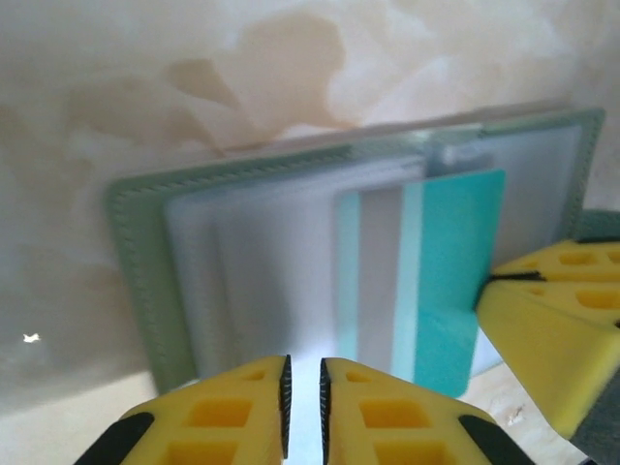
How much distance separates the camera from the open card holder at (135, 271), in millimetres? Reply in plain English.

From where the picture was taken, the open card holder at (135, 271) is about 86 millimetres away.

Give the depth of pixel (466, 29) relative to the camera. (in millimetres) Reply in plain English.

The distance from the camera to pixel (466, 29) is 101 millimetres.

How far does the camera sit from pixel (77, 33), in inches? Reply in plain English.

Looking through the camera, pixel (77, 33) is about 2.6 inches away.

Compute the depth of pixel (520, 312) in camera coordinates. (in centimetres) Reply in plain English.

The range from the camera to pixel (520, 312) is 10.7 centimetres.

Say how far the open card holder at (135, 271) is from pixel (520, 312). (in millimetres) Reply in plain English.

The distance from the open card holder at (135, 271) to pixel (520, 312) is 102 millimetres.

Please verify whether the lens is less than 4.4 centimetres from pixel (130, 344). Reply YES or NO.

NO

